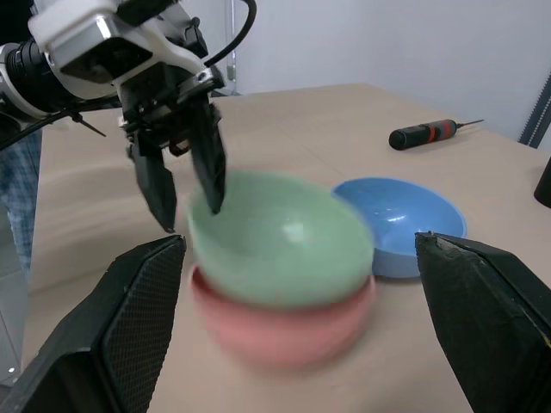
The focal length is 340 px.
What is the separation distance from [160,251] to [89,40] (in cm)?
12.8

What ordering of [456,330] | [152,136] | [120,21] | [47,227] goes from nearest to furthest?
[456,330], [120,21], [152,136], [47,227]

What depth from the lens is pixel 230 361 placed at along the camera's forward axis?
0.788 ft

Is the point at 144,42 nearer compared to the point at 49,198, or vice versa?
the point at 144,42

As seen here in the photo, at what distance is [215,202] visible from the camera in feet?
0.708

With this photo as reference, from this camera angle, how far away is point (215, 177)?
8.44 inches

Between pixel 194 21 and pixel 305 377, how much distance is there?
10.63 inches

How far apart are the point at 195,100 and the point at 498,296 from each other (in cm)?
19.2

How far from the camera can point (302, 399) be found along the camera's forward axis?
22.4 centimetres

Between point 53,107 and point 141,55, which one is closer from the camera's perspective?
point 141,55

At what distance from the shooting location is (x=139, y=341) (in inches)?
2.68

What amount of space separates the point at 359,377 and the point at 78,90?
11.60 inches

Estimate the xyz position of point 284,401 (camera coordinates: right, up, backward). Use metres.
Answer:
(0.009, -0.128, -0.222)

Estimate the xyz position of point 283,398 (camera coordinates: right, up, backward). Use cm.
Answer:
(0.8, -12.7, -22.3)

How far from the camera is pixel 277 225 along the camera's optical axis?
0.279 meters

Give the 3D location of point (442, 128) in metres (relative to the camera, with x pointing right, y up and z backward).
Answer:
(0.298, 0.136, -0.589)

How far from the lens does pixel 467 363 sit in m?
0.073

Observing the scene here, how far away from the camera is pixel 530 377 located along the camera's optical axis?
5.8 cm

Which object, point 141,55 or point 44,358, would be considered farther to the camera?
point 141,55

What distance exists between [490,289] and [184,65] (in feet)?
0.661

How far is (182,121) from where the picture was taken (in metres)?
0.220

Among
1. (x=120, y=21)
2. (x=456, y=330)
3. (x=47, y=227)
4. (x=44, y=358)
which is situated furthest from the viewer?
(x=47, y=227)

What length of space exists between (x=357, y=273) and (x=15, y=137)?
0.997 feet
